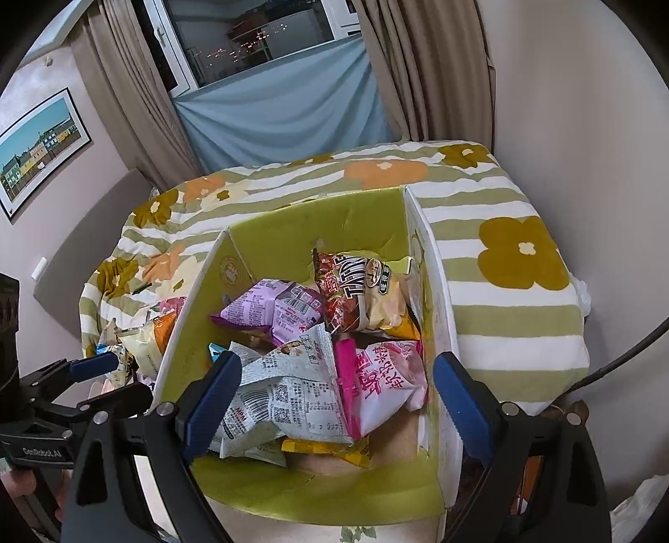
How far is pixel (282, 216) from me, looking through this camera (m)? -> about 0.310 m
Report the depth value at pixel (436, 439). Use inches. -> about 6.0 in
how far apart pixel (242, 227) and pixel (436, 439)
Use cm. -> about 32.0 cm
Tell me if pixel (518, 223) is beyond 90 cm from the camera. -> no
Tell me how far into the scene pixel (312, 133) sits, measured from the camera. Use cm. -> about 127.4 cm
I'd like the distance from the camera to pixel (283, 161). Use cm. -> about 141.4 cm
